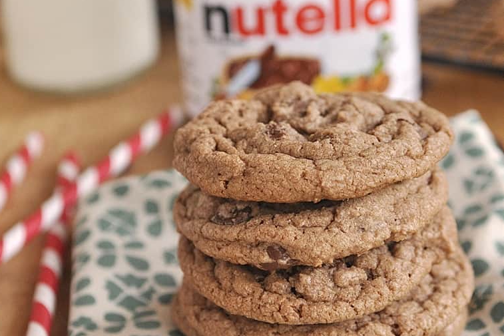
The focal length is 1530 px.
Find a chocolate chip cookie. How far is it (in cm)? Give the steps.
Position in the image: (343, 334)
Opposite edges: (193, 329), (467, 303)
Span in the image = √((467 − 193)² + (329 − 303)²) = 275 px
Physical span ≈ 7.0 cm
Depth = focal length × physical span ÷ span in the image = 1530 × 7.0 ÷ 275 = 38.9 cm
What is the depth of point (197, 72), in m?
0.525
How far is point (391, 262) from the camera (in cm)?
38.6
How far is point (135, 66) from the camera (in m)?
0.600
